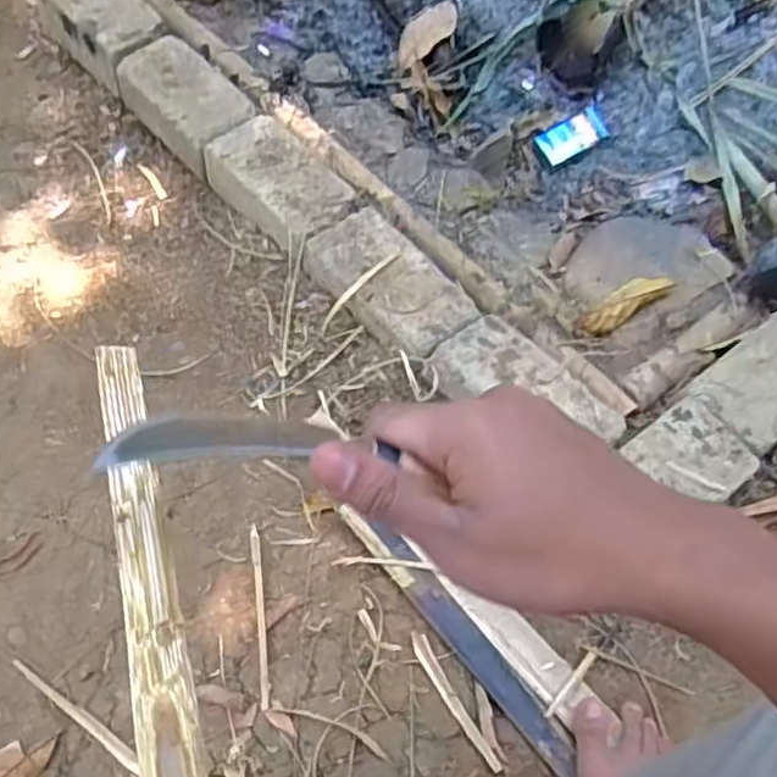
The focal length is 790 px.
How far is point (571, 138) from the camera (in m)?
1.17
